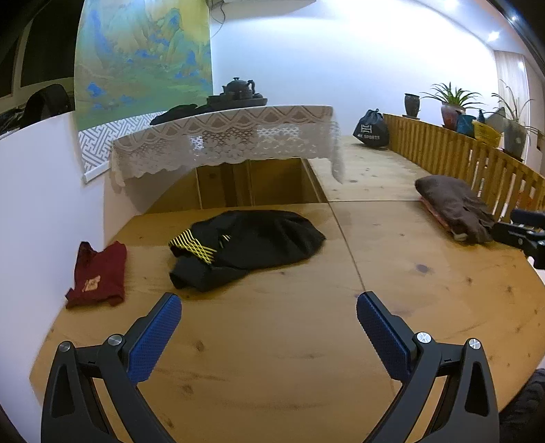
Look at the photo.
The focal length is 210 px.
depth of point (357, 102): 1513 mm
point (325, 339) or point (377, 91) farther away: point (377, 91)
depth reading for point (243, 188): 947 mm
